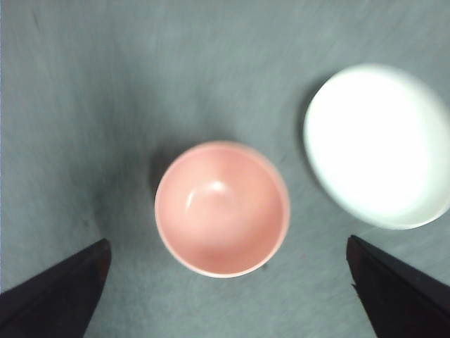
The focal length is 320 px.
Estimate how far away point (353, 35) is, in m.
0.461
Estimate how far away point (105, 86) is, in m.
0.363
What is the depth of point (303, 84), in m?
0.416
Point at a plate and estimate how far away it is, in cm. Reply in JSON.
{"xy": [380, 144], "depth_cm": 40.1}
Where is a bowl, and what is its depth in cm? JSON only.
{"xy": [222, 208], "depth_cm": 34.3}
